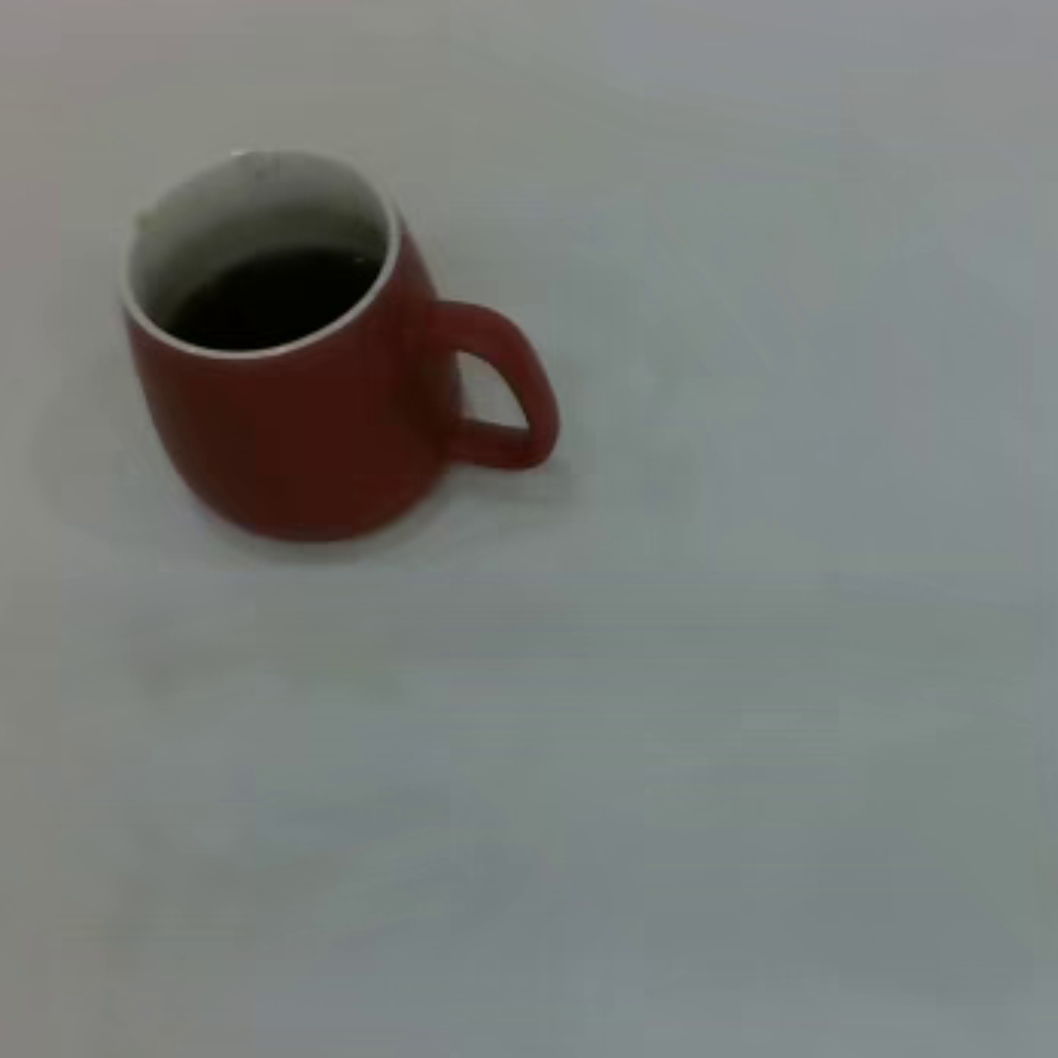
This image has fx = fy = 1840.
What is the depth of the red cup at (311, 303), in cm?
53.5
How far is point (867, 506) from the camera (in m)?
0.577
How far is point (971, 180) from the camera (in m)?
0.641
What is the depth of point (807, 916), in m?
0.512
